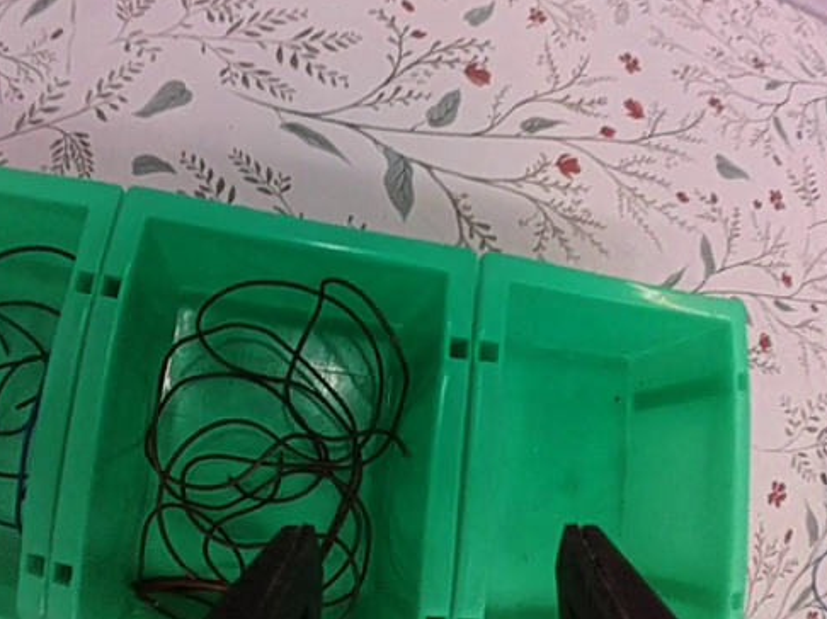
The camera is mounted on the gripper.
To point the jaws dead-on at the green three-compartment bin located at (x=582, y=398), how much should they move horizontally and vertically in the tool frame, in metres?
0.069 right and 0.090 down
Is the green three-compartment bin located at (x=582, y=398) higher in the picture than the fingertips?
yes
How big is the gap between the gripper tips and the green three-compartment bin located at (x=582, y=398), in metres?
0.191
